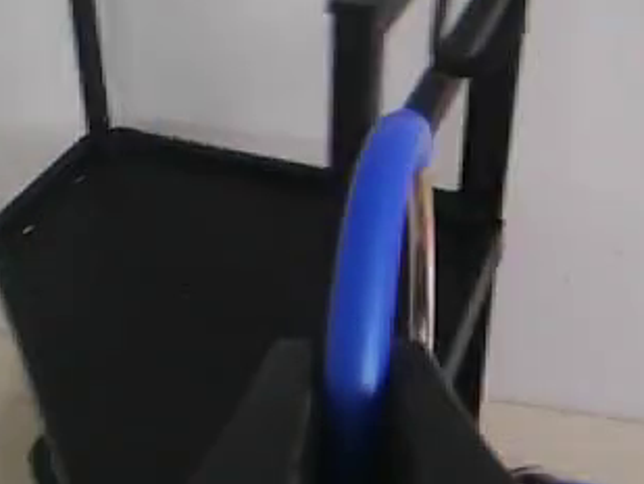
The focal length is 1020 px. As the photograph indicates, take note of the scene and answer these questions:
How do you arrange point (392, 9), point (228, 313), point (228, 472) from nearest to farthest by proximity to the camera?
point (228, 472)
point (392, 9)
point (228, 313)

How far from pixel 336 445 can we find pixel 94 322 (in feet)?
1.234

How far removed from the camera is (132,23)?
54.2 cm

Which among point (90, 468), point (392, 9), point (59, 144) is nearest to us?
point (392, 9)

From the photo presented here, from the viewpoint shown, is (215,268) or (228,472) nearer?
(228,472)

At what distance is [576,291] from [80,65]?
30.1 cm

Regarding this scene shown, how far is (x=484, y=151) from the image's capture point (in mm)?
466

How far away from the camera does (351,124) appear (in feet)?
0.780

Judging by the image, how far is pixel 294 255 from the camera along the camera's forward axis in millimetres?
501

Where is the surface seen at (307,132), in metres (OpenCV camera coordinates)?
(-0.008, -0.060, 0.557)

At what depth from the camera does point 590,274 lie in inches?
22.66

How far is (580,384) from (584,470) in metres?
0.049

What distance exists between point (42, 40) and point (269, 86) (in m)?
0.130

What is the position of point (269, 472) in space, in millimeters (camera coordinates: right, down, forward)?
(-4, 19, 88)

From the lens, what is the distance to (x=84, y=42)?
21.07 inches

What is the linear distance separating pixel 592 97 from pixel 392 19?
0.990 ft

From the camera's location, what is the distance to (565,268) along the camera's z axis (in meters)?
0.578

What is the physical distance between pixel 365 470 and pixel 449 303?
0.364 m

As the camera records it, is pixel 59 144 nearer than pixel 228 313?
No

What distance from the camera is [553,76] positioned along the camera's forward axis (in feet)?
1.662

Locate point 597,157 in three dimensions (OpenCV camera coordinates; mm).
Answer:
(143, -44, 529)

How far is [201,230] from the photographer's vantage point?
52.0cm

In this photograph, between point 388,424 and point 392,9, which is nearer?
point 388,424
